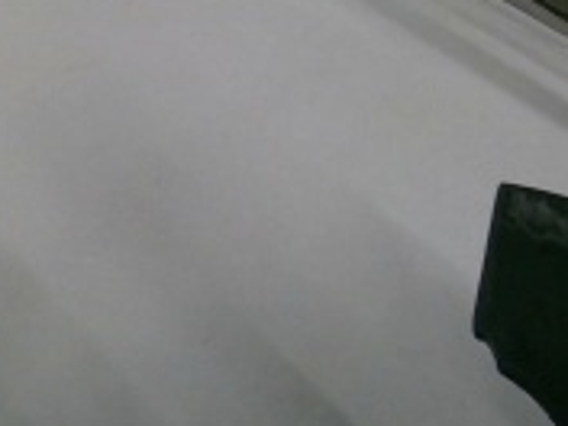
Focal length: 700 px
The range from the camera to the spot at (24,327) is 12 cm.
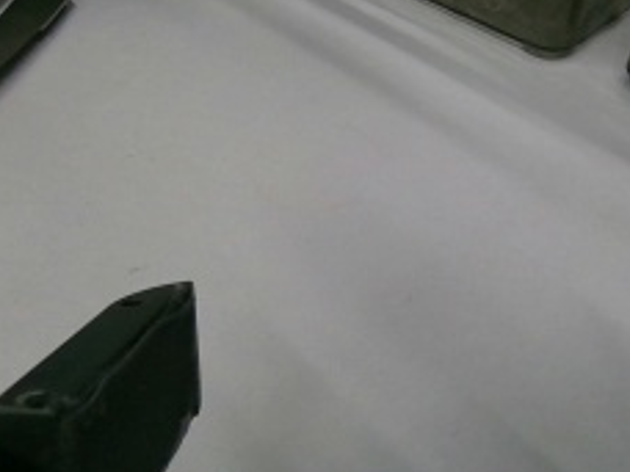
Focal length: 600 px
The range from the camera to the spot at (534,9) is 20 cm.
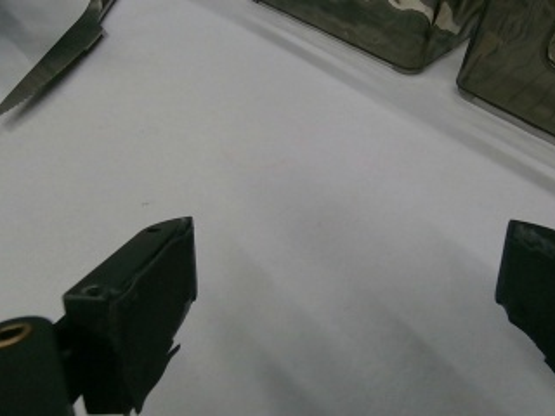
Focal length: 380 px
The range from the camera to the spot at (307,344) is 12 cm.
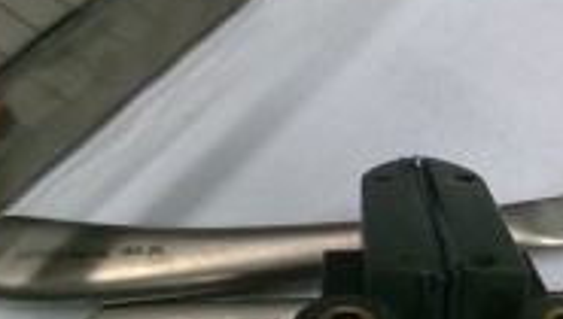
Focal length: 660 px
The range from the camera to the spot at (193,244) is 13 cm.
